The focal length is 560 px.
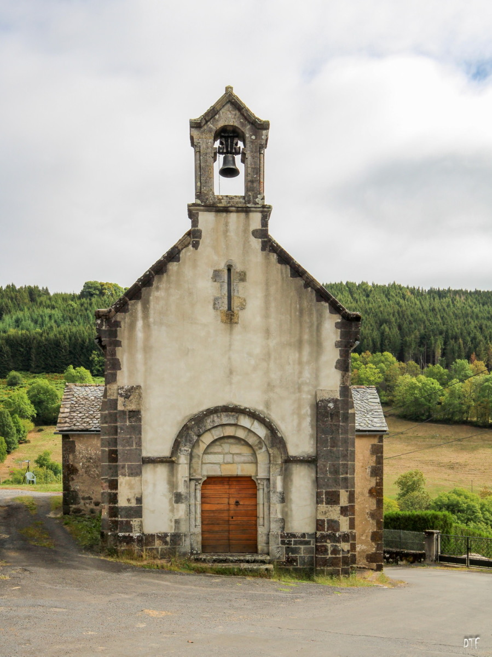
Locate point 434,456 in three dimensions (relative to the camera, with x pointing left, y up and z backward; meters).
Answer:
(-24.76, -16.88, -73.88)

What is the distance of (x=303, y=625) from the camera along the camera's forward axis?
8.42 m

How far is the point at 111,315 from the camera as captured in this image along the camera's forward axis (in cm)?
1280

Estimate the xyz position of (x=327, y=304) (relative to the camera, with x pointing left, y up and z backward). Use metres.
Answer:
(-1.94, 0.57, -13.35)

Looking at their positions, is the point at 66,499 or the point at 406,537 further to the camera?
the point at 406,537

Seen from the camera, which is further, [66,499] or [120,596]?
[66,499]

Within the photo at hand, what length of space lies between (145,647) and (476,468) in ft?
222

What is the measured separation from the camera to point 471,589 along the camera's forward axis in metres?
14.8

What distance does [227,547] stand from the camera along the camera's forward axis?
42.8ft

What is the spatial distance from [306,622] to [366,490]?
8273 mm

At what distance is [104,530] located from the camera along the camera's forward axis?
12820 mm

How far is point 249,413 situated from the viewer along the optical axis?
13.0m

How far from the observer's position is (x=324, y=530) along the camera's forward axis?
12.9 metres

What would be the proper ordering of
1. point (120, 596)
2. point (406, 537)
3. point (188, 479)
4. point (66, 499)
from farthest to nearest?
point (406, 537) > point (66, 499) > point (188, 479) > point (120, 596)

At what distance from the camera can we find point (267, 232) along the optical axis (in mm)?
13383

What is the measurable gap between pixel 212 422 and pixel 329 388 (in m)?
2.84

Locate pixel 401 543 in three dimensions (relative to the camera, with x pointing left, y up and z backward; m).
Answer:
(-7.14, -9.87, -25.81)

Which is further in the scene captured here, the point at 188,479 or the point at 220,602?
the point at 188,479

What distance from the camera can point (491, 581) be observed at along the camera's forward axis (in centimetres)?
1750

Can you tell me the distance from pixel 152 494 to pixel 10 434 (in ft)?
212

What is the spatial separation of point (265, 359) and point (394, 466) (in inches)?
2372

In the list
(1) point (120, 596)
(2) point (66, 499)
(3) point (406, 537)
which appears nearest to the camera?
(1) point (120, 596)

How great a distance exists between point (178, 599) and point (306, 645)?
3254 mm
